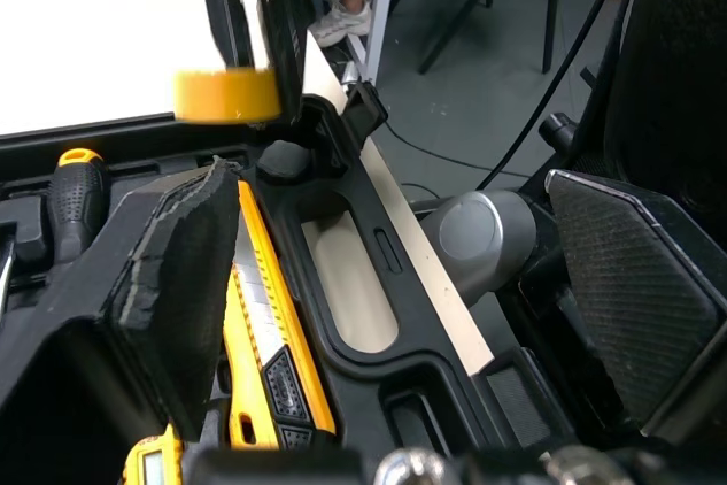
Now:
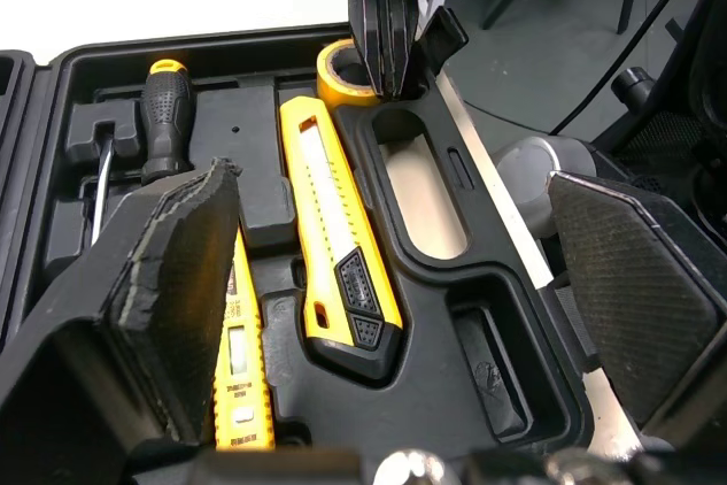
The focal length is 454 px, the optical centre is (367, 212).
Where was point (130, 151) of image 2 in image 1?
[34, 253]
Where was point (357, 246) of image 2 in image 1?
[285, 344]
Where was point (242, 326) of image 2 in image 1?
[160, 451]
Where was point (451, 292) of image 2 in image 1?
[384, 387]
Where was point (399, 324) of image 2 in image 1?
[331, 429]
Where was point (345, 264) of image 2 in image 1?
[271, 367]
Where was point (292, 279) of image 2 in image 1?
[217, 385]
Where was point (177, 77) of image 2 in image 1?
[88, 168]
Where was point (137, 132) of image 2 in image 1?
[42, 232]
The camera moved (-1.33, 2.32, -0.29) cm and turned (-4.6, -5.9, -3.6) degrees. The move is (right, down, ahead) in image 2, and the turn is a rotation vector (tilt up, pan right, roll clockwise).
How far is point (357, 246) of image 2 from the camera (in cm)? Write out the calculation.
In image 1: (285, 344)
Lens distortion: small
Without the rotation = (285, 344) rotated by (4.6, 5.9, 3.6) degrees = (327, 300)
Disparity in y = 300 - 246 = 54 px
Pixels from centre = 300 - 212 = 88 px
Depth = (focal length * move down - pixels from centre * move ahead) / disparity = (454 * 2.32 - 88 * (-0.29)) / 54 = (1053.28 - (-25.52)) / 54 = 1078.8 / 54 = 20.0 cm
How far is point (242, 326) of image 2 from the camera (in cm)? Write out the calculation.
In image 1: (160, 451)
Lens distortion: small
Without the rotation = (160, 451) rotated by (4.6, 5.9, 3.6) degrees = (208, 387)
Disparity in y = 387 - 326 = 61 px
Pixels from centre = 387 - 212 = 175 px
Depth = (focal length * move down - pixels from centre * move ahead) / disparity = (454 * 2.32 - 175 * (-0.29)) / 61 = (1053.28 - (-50.75)) / 61 = 1104.03 / 61 = 18.1 cm
